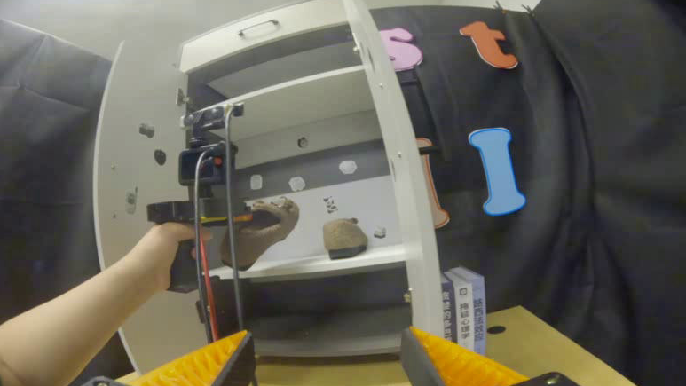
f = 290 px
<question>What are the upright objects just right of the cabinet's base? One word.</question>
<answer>Books</answer>
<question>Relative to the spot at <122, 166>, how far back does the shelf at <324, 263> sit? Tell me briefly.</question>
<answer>The front-to-back separation from the spot at <122, 166> back to the shelf at <324, 263> is 6 inches.</answer>
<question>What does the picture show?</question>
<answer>A hand holds a gripper device with a brown shoe in front of an open white cabinet, with another shoe on a shelf, black curtains behind, and books to the right.</answer>
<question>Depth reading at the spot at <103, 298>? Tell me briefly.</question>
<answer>The spot at <103, 298> sits 7 inches from the camera.</answer>
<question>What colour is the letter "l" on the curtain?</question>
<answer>Light blue</answer>
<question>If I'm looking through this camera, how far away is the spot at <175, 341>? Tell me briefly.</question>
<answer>The depth of the spot at <175, 341> is 16 inches.</answer>
